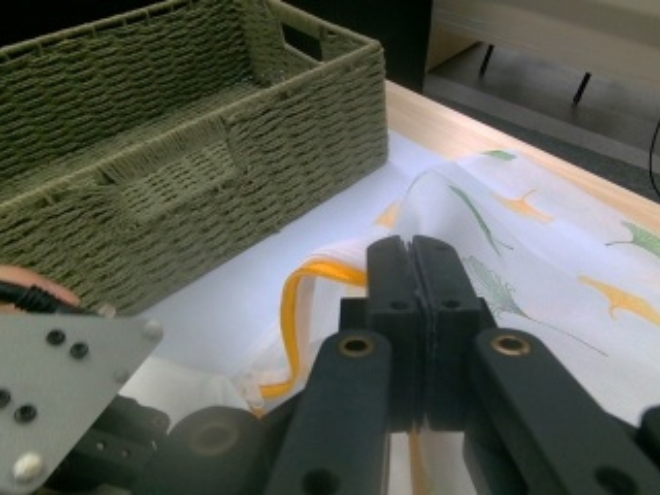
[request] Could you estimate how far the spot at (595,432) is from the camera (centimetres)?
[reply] From the viewpoint of this photo, the spot at (595,432) is 5.0 cm away.
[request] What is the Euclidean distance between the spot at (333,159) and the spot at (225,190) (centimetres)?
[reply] The direct distance between the spot at (333,159) and the spot at (225,190) works out to 10.2 cm.
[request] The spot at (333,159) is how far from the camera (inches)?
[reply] Seen from the camera, the spot at (333,159) lies at a depth of 15.7 in.
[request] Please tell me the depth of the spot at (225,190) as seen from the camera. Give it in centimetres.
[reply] The spot at (225,190) appears at a camera distance of 35.1 cm.
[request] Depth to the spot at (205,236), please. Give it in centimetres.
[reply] The spot at (205,236) lies at roughly 35.8 cm from the camera.
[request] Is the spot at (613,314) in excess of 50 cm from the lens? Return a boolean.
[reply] False
